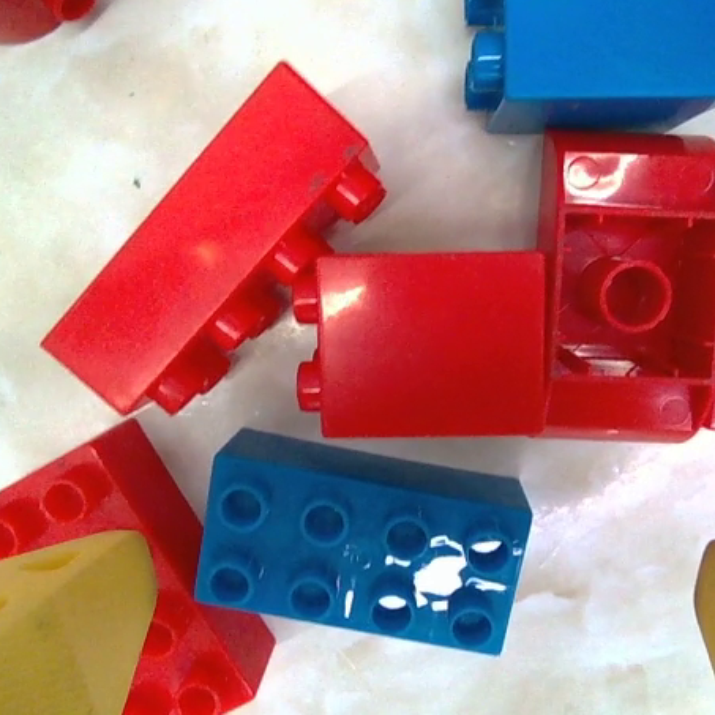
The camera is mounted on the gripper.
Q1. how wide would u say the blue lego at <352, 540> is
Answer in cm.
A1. 3.4

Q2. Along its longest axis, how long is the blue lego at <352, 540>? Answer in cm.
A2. 6.1

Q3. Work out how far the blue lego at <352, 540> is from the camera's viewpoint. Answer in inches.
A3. 4.7

